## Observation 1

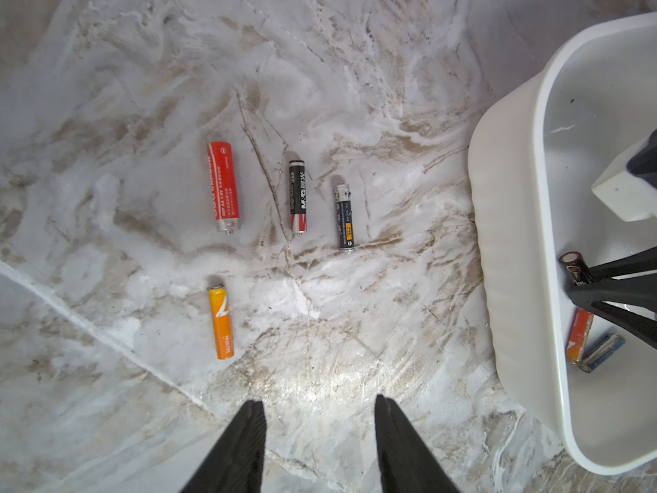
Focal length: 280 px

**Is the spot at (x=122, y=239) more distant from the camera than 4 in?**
yes

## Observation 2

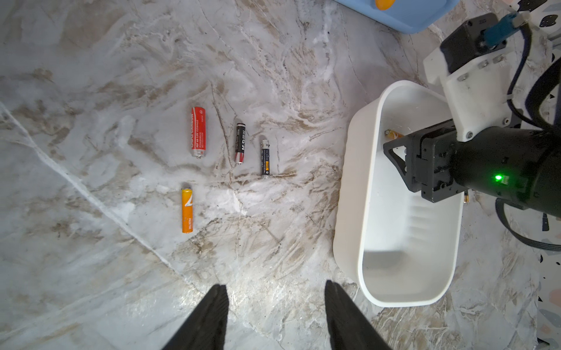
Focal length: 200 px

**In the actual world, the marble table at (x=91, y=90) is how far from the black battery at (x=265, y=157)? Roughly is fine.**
The straight-line distance between the marble table at (x=91, y=90) and the black battery at (x=265, y=157) is 7 in.

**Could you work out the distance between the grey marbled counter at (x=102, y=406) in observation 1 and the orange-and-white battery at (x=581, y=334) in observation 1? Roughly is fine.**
The 3D distance between the grey marbled counter at (x=102, y=406) in observation 1 and the orange-and-white battery at (x=581, y=334) in observation 1 comes to 14 in.

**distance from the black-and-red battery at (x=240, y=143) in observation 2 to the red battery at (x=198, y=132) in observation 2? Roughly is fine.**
In the real scene, the black-and-red battery at (x=240, y=143) in observation 2 and the red battery at (x=198, y=132) in observation 2 are separated by 2 in, point to point.

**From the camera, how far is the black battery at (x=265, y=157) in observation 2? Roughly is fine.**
The estimated depth of the black battery at (x=265, y=157) in observation 2 from the camera is 9 in.

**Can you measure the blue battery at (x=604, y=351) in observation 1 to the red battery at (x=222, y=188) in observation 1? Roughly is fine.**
The red battery at (x=222, y=188) in observation 1 lies at a distance from the blue battery at (x=604, y=351) in observation 1 of about 13 in.

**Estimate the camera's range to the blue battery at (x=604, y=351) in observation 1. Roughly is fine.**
The image puts the blue battery at (x=604, y=351) in observation 1 at a depth of 9 in.

